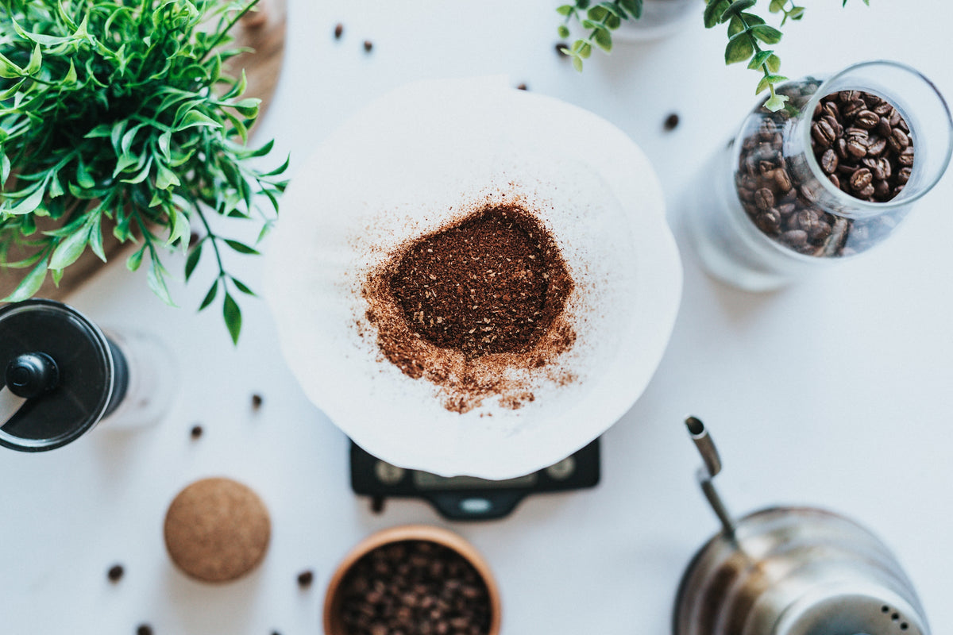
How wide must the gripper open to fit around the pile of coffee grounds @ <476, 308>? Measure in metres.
0.083 m
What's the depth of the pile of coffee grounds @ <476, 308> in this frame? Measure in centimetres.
35.5 cm
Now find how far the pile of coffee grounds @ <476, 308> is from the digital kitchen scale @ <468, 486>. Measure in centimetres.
12.0 cm
